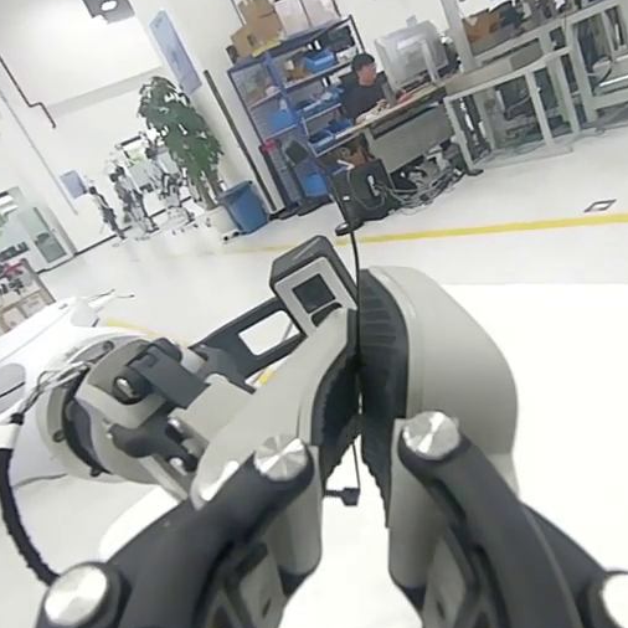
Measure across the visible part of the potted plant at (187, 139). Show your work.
Actual span ≈ 132.0 cm
Edges: (148, 83), (221, 187)
Apparent span = sqrt((221 - 148)^2 + (187 - 83)^2) = 127 px
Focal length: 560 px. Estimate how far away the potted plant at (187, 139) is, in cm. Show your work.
Distance = focal length * actual span / apparent span = 560 * 132.0 / 127 = 582.0 cm
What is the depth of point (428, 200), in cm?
414.3
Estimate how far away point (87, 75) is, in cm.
730.9
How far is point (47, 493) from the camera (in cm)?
246.9
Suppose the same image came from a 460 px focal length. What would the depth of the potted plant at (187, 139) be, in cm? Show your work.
Distance = focal length * actual span / apparent span = 460 * 132.0 / 127 = 478.1 cm
